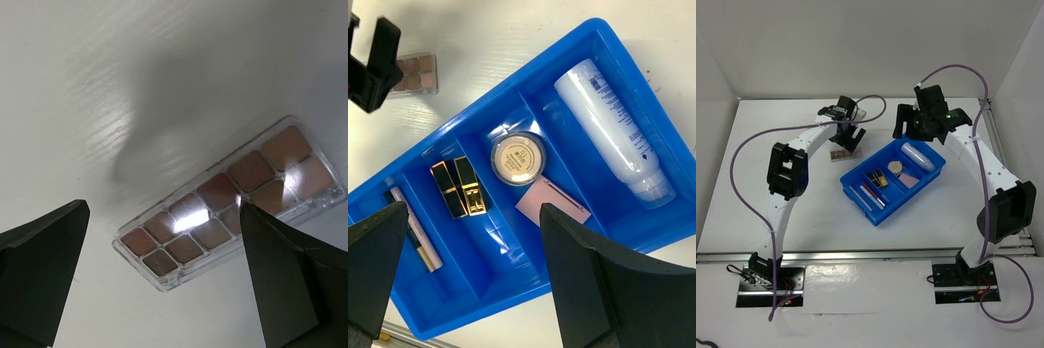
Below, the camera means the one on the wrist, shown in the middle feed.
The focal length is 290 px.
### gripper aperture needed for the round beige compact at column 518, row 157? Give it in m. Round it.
About 0.06m.

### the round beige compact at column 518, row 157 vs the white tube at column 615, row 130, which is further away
The round beige compact.

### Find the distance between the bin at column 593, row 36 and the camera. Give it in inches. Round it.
About 10in.

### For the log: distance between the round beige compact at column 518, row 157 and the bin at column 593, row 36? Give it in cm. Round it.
About 14cm.

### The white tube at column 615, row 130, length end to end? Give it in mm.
About 160mm.

